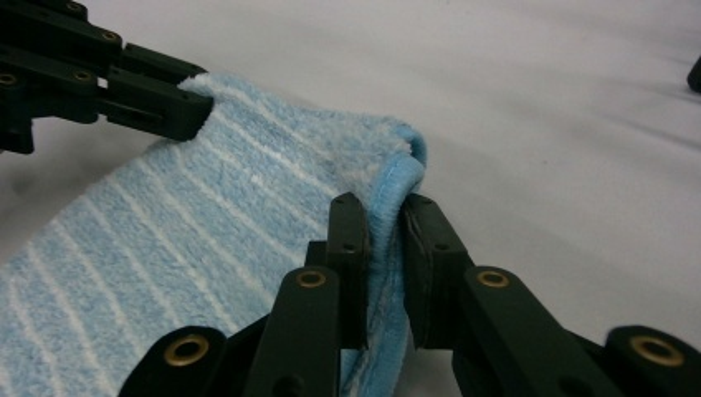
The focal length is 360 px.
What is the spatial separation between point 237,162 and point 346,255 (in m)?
0.092

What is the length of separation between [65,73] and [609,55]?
0.732 feet

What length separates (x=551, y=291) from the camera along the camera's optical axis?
0.374 ft

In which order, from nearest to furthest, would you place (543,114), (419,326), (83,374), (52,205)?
1. (419,326)
2. (83,374)
3. (543,114)
4. (52,205)

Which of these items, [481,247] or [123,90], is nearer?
[481,247]

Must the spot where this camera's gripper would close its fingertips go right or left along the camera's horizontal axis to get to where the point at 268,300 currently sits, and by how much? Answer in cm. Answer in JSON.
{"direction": "left", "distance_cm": 3.3}

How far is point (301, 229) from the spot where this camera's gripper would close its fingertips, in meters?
0.026

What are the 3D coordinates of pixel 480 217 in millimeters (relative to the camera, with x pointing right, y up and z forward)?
(48, -7, 132)

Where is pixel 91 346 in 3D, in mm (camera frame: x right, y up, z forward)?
(-76, -44, 105)

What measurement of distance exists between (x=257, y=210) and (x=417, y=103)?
0.290ft

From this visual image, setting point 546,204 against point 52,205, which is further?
point 52,205

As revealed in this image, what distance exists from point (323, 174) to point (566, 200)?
8.7cm

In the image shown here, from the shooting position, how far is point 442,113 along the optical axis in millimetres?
160

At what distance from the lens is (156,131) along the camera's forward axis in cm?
16.2

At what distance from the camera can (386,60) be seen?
0.609ft

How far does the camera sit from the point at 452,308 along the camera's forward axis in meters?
0.075

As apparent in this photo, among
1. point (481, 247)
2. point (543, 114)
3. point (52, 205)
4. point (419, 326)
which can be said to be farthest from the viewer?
point (52, 205)

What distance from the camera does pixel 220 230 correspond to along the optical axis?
0.131m

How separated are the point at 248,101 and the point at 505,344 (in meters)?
0.149

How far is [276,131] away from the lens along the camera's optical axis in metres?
0.152

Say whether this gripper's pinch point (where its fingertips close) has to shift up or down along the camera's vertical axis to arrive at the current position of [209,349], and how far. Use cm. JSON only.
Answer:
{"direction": "down", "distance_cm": 1.7}

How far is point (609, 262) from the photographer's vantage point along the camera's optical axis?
0.374 feet

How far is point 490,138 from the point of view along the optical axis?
14.7 centimetres

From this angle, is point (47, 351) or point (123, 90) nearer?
point (47, 351)

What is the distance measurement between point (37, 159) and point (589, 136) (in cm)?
29.6

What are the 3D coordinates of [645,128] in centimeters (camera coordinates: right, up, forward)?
(11.0, 2.6, 13.3)

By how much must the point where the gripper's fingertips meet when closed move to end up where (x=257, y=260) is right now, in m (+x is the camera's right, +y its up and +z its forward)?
(-0.039, -0.014, 0.006)
